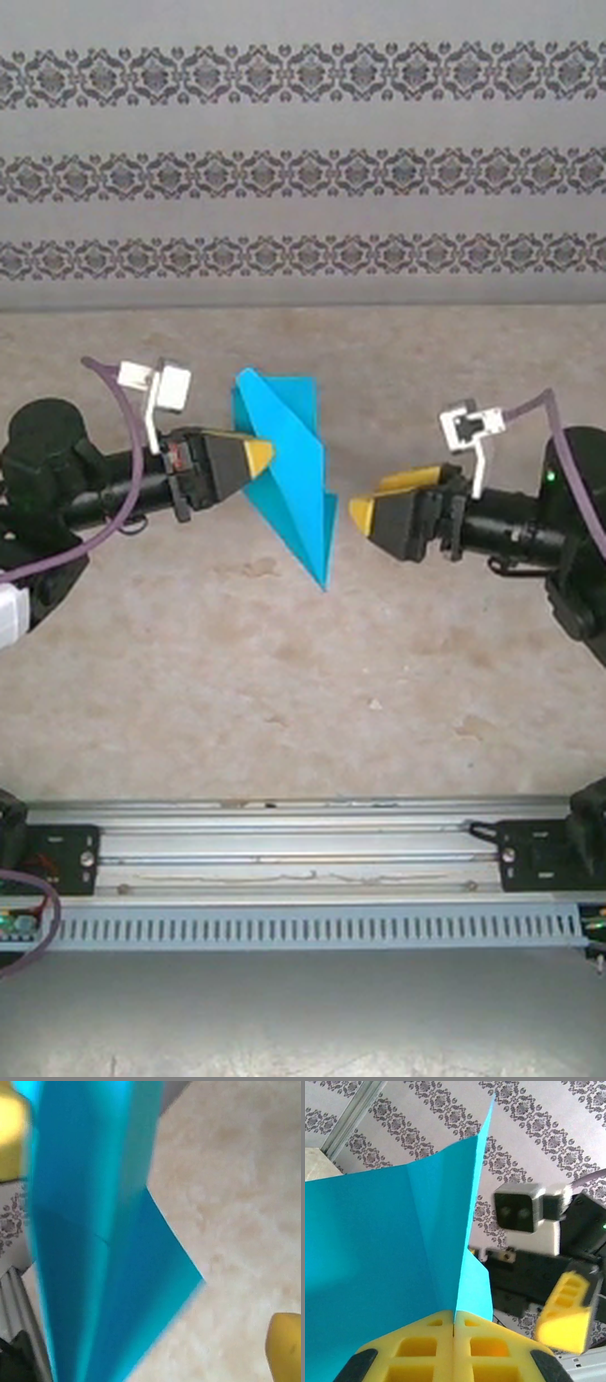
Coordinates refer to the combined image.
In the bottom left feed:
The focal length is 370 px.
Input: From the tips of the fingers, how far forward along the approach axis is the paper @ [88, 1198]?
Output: 29mm
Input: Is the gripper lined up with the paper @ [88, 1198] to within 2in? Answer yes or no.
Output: Yes
